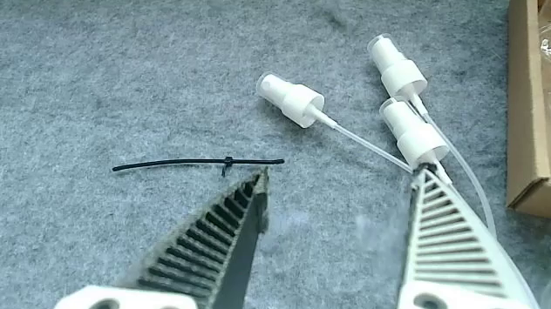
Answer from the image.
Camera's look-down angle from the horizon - 62 deg
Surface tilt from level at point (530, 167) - 88 deg
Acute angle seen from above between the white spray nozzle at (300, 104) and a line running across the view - 35 deg
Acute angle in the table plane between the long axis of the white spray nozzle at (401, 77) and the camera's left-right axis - 67 deg
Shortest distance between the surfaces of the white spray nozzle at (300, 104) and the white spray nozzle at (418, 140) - 2.7 cm
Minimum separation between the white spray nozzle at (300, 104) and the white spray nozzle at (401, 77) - 3.6 cm
